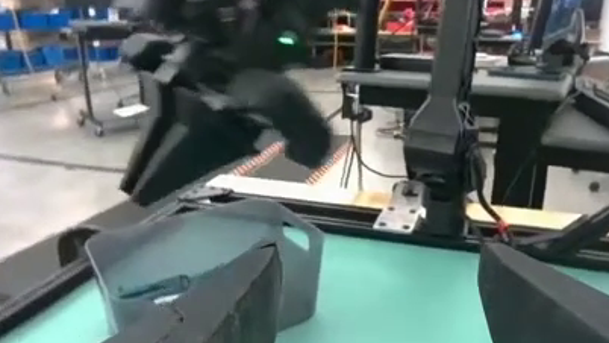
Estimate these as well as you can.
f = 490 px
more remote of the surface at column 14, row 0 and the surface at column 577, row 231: The surface at column 14, row 0
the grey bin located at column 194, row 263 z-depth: 55.0 centimeters
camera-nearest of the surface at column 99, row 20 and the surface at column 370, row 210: The surface at column 370, row 210
